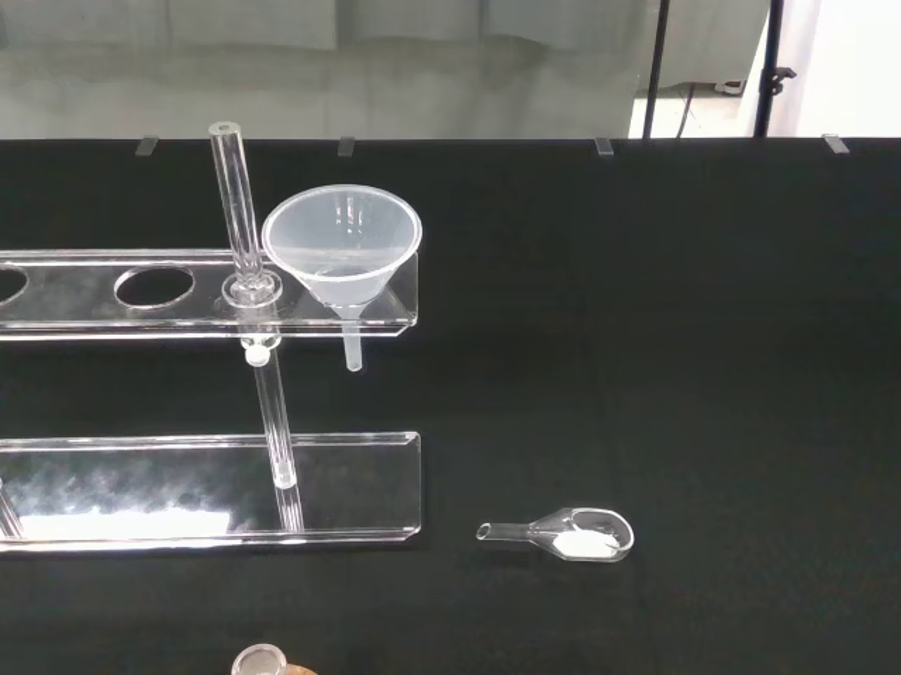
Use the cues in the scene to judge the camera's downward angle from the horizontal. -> 40 deg
